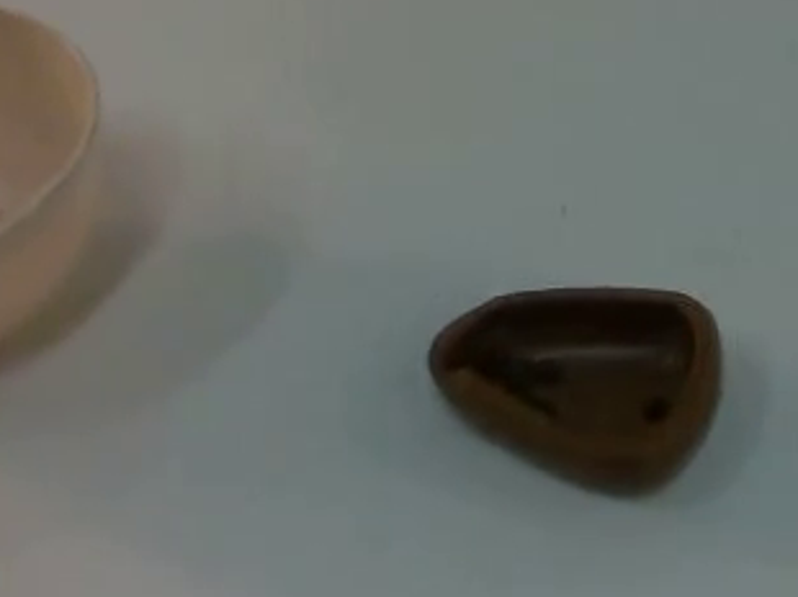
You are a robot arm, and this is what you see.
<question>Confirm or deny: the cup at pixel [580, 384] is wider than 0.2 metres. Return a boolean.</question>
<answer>False</answer>
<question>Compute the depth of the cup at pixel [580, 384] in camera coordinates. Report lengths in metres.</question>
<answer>Approximately 0.511 metres.</answer>
